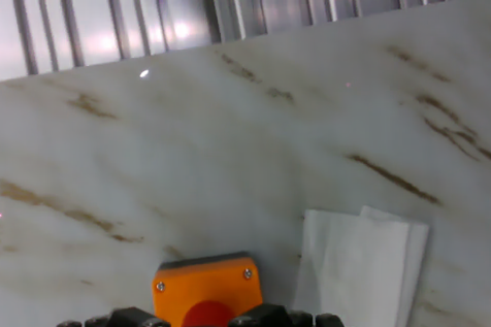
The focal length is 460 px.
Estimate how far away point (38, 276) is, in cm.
39.7
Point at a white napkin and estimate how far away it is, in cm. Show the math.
Pixel: (363, 249)
Endpoints: (300, 274), (412, 298)
Apparent size = sqrt((412 - 300)^2 + (298 - 274)^2) = 115 px
Real size: about 9.8 cm
Depth = focal length * real size / apparent size = 460 * 9.8 / 115 = 39.2 cm
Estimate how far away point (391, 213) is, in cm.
39.9
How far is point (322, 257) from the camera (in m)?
0.399
